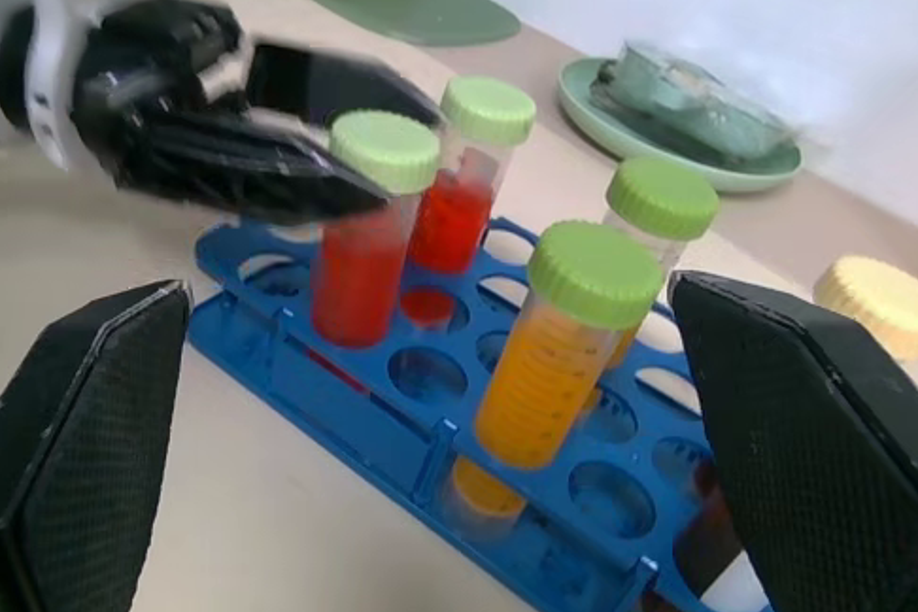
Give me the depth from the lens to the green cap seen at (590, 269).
Looks like 186 millimetres.
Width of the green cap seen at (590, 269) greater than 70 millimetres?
No.
